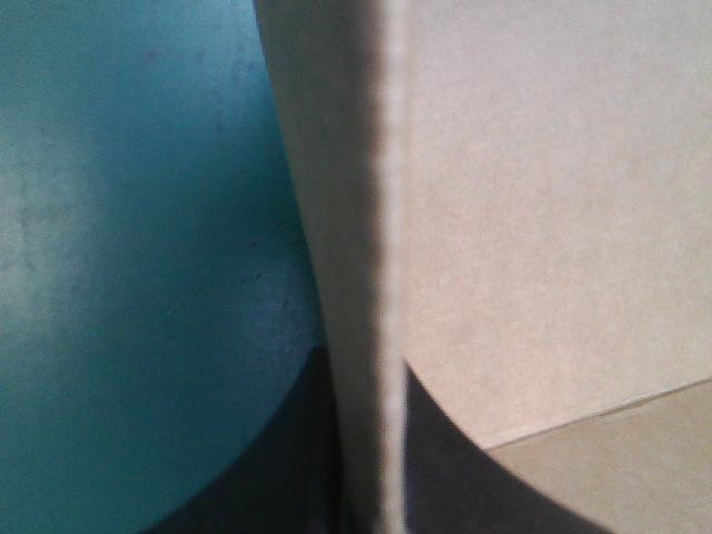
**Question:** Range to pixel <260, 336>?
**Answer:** Its depth is about 22.7 cm.

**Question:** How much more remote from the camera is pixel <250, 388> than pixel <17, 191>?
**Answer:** Around 3.1 cm deeper.

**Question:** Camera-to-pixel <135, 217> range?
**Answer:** It's 20.9 cm away.

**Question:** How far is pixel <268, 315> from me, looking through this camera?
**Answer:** Roughly 22.6 cm.

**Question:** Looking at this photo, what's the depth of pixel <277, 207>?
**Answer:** 21.8 cm.

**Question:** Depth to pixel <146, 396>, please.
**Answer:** Looks like 22.4 cm.

